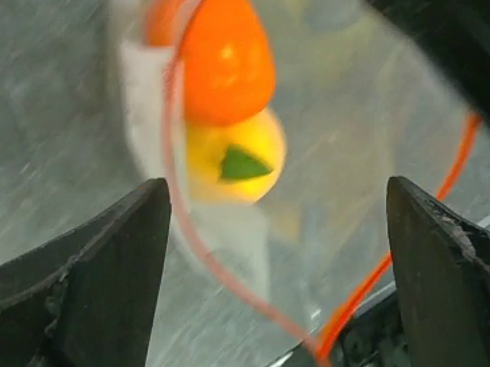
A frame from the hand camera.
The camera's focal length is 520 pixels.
> does the gripper's pointing line pass within 4.6 centimeters of the yellow lemon @ (236, 161)
no
> How far to go forward till I'm level with the yellow lemon @ (236, 161) (cm)?
approx. 8.5 centimeters
